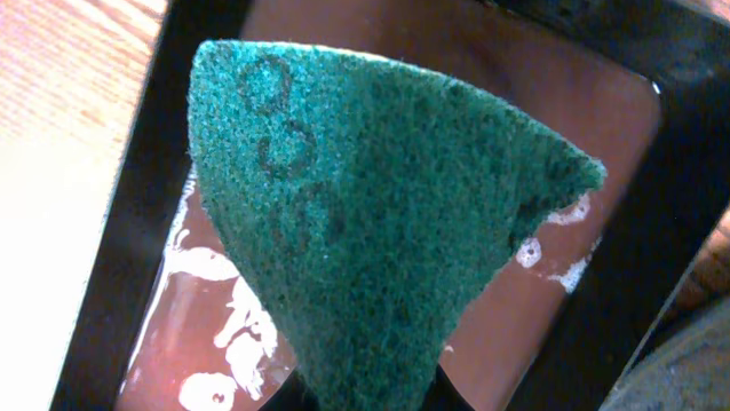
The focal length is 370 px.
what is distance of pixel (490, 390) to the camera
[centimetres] approx. 17.9 centimetres
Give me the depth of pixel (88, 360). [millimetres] approx. 146 millimetres
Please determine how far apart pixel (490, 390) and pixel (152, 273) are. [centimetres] approx. 16.6 centimetres
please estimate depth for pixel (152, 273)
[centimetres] approx. 16.4 centimetres
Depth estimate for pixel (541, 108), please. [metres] approx. 0.153 metres
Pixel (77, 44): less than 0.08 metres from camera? no
